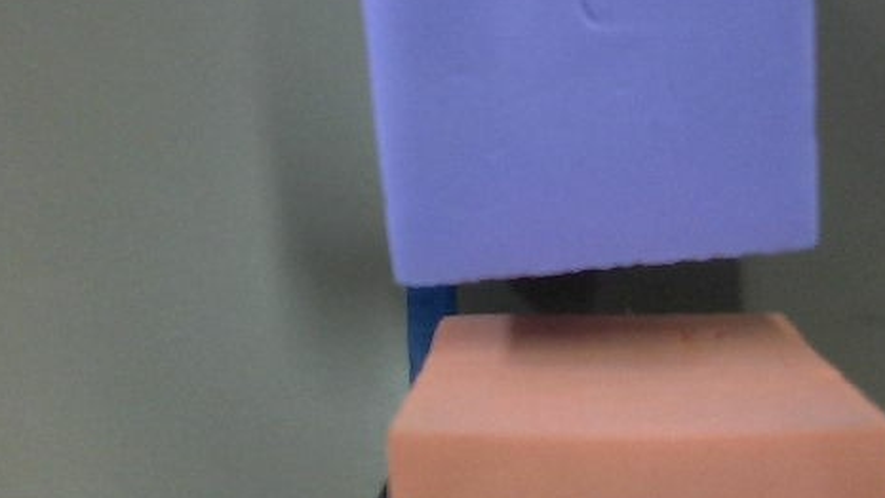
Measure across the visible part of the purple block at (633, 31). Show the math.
Actual size: about 5.7 cm
Endpoints: (371, 55), (812, 16)
Apparent size = sqrt((812 - 371)^2 + (55 - 16)^2) = 443 px
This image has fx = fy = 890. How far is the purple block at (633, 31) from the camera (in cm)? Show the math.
Depth = focal length * actual size / apparent size = 890 * 5.7 / 443 = 11.5 cm
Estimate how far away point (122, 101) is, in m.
0.177
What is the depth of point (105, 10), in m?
0.174
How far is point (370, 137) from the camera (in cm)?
17.9
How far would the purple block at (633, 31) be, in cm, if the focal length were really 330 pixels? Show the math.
Depth = focal length * actual size / apparent size = 330 * 5.7 / 443 = 4.2 cm
